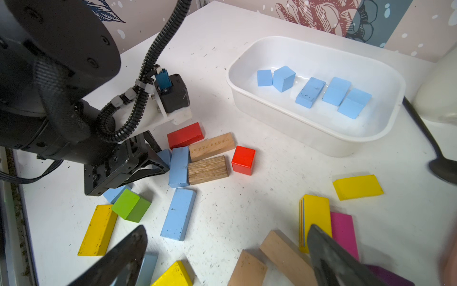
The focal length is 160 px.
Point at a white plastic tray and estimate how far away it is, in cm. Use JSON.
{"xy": [335, 134], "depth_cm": 19.3}
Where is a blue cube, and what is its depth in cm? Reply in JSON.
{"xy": [356, 100], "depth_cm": 25.6}
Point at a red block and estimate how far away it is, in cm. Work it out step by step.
Location: (189, 134)
Endpoints: (168, 143), (201, 130)
Size in pixels = √((201 - 168)² + (143 - 130)²) = 35 px
True size ≈ 6.1 cm
Distance = focal length · true size / size in pixels = 160 · 6.1 / 35 = 27.9 cm
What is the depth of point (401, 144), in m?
0.244
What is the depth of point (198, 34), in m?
0.496
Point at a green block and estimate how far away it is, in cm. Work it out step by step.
Location: (131, 206)
Endpoints: (118, 198), (143, 214)
Size in pixels = √((143 - 118)² + (214 - 198)²) = 30 px
True size ≈ 4.0 cm
Distance = focal length · true size / size in pixels = 160 · 4.0 / 30 = 21.3 cm
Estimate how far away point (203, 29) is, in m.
0.509
